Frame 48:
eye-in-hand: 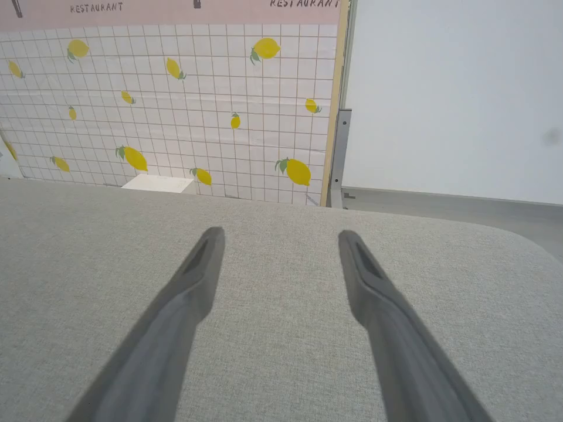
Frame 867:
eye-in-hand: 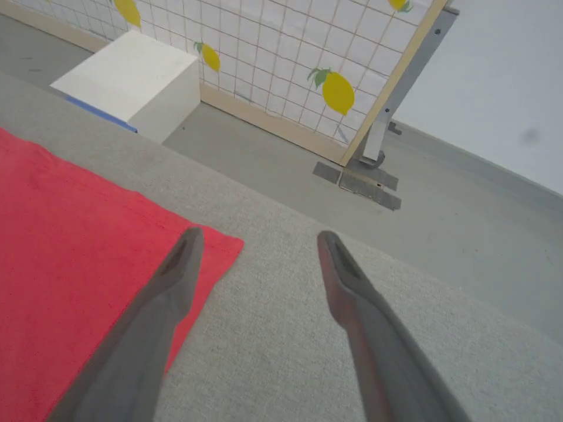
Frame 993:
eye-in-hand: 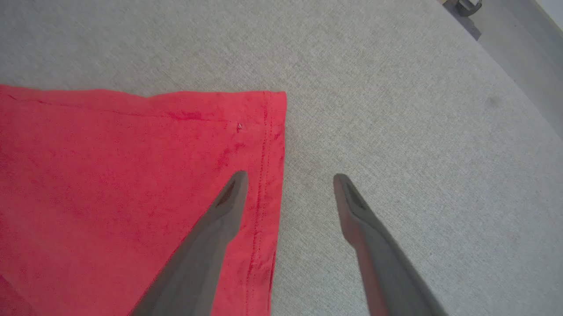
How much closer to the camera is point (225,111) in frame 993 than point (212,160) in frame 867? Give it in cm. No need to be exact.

60 cm

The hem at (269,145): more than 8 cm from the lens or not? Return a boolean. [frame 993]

true

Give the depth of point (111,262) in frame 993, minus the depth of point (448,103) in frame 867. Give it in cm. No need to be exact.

-63 cm

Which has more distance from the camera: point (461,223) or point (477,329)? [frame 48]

point (461,223)

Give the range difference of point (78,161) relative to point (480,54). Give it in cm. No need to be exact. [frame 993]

approx. -6 cm

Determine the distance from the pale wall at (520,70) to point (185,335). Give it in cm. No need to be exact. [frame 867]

approx. 85 cm

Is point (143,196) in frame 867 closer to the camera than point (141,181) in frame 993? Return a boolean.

false

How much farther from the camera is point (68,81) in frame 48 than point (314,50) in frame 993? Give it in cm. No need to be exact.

73 cm

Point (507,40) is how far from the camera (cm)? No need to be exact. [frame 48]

approx. 83 cm

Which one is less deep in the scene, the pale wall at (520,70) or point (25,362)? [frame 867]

point (25,362)

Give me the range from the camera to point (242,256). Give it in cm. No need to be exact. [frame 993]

approx. 16 cm

